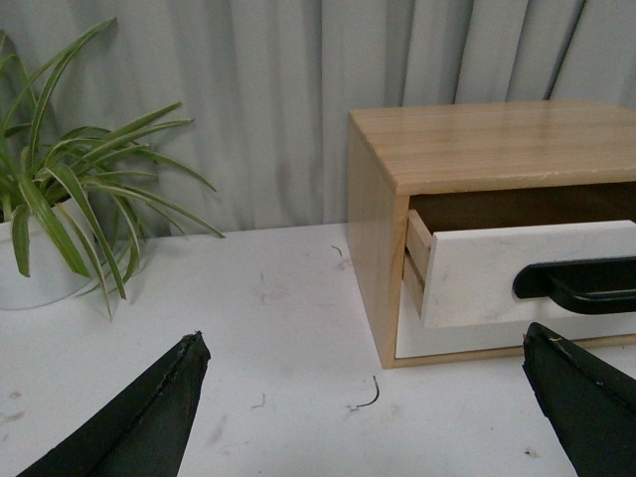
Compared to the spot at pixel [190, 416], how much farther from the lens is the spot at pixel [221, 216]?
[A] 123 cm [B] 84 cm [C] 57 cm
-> C
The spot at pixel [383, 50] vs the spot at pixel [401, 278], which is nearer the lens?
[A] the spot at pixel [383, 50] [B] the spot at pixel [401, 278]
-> B
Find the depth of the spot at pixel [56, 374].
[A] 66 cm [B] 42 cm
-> B
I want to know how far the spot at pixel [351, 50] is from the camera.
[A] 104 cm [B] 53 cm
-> B
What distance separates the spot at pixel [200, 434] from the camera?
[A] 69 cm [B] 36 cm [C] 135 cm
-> B
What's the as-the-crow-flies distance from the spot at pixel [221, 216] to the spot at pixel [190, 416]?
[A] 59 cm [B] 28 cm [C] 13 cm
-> A
